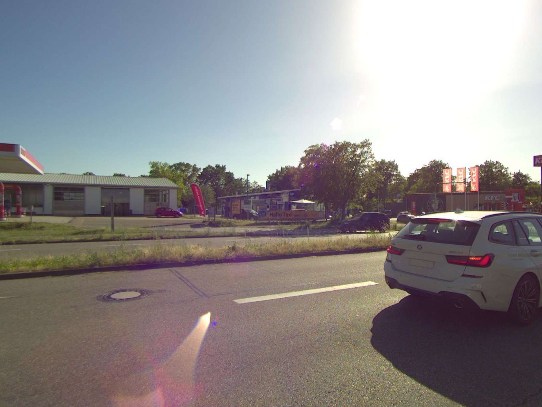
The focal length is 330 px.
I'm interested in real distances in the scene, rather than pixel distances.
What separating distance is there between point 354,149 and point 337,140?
2019mm

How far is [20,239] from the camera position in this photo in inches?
674

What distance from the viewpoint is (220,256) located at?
29.5 feet

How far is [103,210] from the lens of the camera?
52.4m

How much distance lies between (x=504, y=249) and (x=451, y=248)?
710mm

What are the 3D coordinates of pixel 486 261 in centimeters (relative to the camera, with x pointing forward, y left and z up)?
(406, -270, -70)

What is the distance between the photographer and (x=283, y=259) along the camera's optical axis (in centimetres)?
933

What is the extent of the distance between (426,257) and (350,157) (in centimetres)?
3218

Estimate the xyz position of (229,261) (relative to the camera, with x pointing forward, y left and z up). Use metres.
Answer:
(8.93, 1.09, -1.48)

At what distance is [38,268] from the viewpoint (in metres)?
7.12

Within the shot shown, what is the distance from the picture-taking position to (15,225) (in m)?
24.6

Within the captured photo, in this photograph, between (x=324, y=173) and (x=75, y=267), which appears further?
(x=324, y=173)

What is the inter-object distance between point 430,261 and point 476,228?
705 millimetres

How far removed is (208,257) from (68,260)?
3.09 m

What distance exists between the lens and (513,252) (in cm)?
423

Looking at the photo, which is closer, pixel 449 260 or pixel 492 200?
pixel 449 260

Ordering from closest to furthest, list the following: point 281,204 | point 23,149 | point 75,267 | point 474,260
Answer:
point 474,260 → point 75,267 → point 23,149 → point 281,204

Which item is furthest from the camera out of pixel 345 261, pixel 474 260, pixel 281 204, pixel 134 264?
pixel 281 204

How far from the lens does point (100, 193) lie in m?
51.8

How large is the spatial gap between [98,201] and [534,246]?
55424 mm

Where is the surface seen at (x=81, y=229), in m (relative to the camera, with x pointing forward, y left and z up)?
(22.46, 12.43, -1.61)

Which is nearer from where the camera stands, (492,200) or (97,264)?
(97,264)

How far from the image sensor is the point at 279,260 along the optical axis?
8.99m
